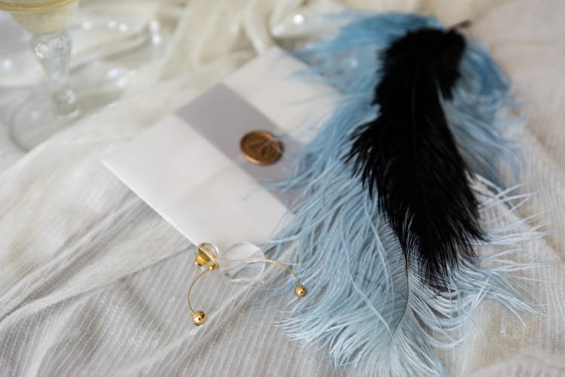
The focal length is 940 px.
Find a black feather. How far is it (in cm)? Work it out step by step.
Location: (420, 153)
Edge pixels: (409, 33), (432, 284)
Size in pixels = √((432 − 409)² + (284 − 33)²) = 252 px
True size ≈ 15.4 cm
Depth = focal length × true size ÷ size in pixels = 940 × 15.4 ÷ 252 = 57.4 cm
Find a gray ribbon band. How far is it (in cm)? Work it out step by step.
Location: (233, 126)
Edge pixels: (198, 97), (291, 195)
Size in pixels = √((291 − 198)² + (195 − 97)²) = 135 px
True size ≈ 8.6 cm
Depth = focal length × true size ÷ size in pixels = 940 × 8.6 ÷ 135 = 59.9 cm
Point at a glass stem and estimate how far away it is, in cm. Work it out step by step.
Location: (56, 68)
Edge pixels: (49, 33), (66, 114)
Size in pixels = √((66 − 49)² + (114 − 33)²) = 83 px
True size ≈ 5.2 cm
Depth = focal length × true size ÷ size in pixels = 940 × 5.2 ÷ 83 = 58.9 cm
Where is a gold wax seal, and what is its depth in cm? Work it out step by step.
Location: (261, 148)
Edge pixels: (239, 141), (282, 154)
Size in pixels = √((282 − 239)² + (154 − 141)²) = 45 px
True size ≈ 2.8 cm
Depth = focal length × true size ÷ size in pixels = 940 × 2.8 ÷ 45 = 58.5 cm
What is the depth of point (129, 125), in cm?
60.3
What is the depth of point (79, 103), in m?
0.641
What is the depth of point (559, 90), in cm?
65.2
